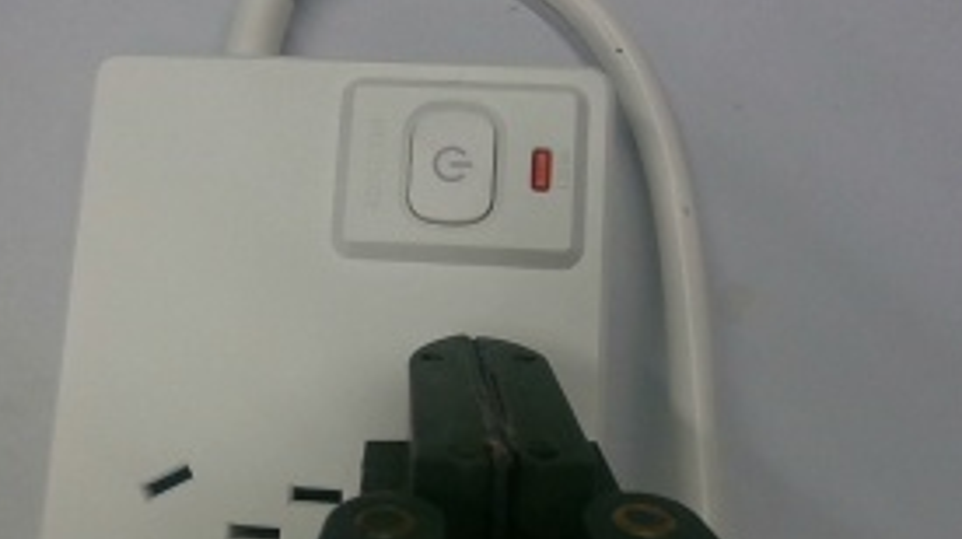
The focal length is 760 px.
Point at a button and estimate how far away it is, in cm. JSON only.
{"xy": [449, 190], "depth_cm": 11.7}
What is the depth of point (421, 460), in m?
0.075
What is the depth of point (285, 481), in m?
0.116
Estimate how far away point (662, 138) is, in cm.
13.5
